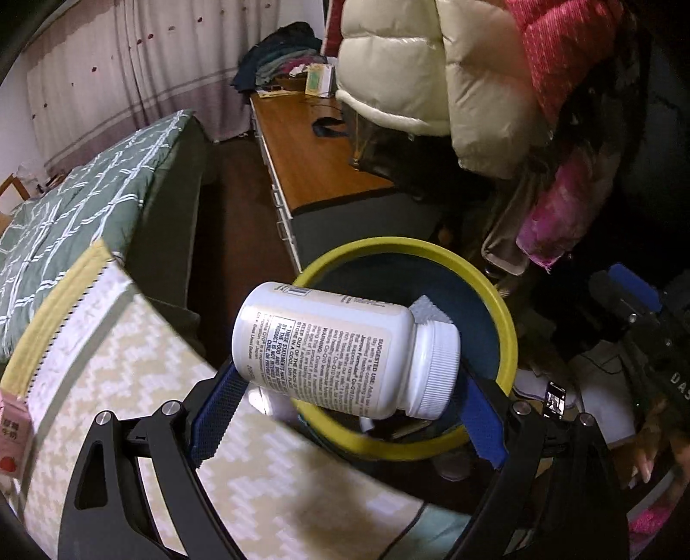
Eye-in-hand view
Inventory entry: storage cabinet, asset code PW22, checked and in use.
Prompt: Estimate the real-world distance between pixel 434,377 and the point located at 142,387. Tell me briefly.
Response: Around 0.199 m, point to point.

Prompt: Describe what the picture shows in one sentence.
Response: A gripper holds a white bottle with a printed label above a yellow-rimmed bin in a bedroom, with a green patterned bed, a wooden-topped cabinet and hanging puffy jackets nearby.

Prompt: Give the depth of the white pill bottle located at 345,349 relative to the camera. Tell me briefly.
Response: Roughly 0.085 m.

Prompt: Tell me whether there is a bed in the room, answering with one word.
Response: Yes

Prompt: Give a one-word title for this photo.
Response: Bedroom

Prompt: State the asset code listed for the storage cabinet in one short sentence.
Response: The asset code is PW22.

